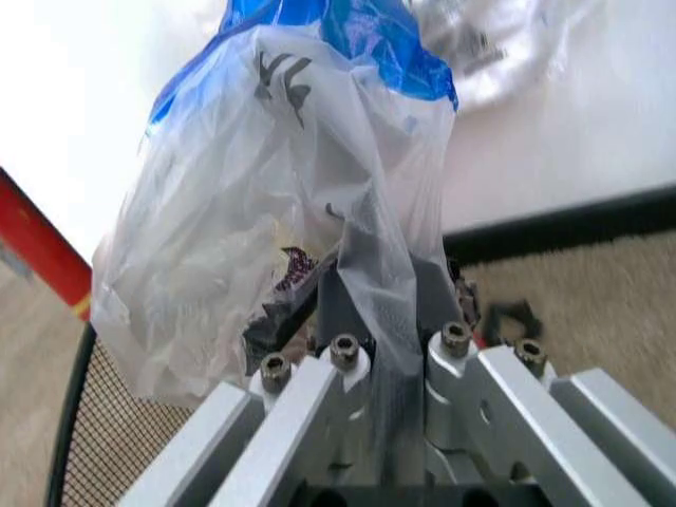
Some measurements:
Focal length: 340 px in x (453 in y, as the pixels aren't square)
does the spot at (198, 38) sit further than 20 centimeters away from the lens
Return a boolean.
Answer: true
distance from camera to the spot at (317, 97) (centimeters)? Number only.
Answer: 12.9
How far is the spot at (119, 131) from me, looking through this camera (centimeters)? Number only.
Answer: 55.5
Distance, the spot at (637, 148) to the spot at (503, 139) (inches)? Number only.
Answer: 5.3
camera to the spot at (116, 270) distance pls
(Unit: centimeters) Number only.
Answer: 16.1
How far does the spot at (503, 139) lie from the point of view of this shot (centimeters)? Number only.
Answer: 39.5
